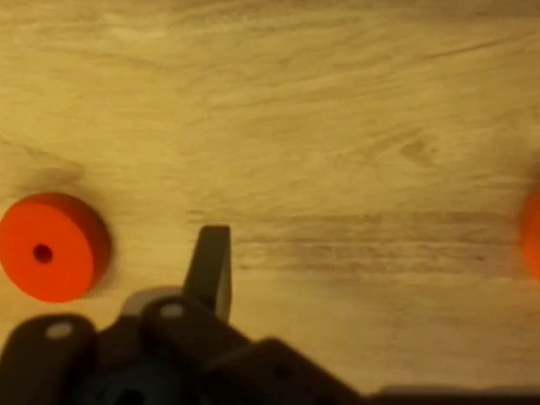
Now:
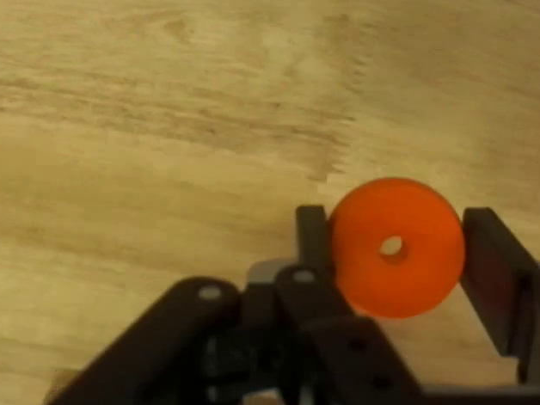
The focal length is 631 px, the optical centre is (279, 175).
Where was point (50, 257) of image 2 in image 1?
hidden
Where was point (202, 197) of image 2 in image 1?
[480, 331]
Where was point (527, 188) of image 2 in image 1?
out of view
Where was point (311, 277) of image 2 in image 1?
on the gripper
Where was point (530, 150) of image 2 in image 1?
out of view
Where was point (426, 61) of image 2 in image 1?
out of view
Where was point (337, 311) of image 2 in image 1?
on the gripper
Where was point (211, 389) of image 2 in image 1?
on the gripper
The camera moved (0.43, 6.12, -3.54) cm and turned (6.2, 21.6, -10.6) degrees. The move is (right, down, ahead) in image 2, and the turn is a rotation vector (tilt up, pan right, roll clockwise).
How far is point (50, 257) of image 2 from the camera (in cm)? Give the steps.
Same point in image 1: hidden, so can't triangulate
Depth ~ 21.9 cm
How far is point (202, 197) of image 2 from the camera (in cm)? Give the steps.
Same point in image 1: (480, 331)
Lens distortion: small
Corrected for the turn = (480, 331) rotated by (-6.2, -21.6, 10.6) degrees = (201, 411)
Shift in y = 411 - 197 = 214 px
Pixels from centre = 411 - 175 = 236 px
Depth = (focal length * move down - pixels from centre * move ahead) / shift = (631 * 6.12 - 236 * (-3.54)) / 214 = (3861.72 - (-835.44)) / 214 = 4697.16 / 214 = 21.9 cm
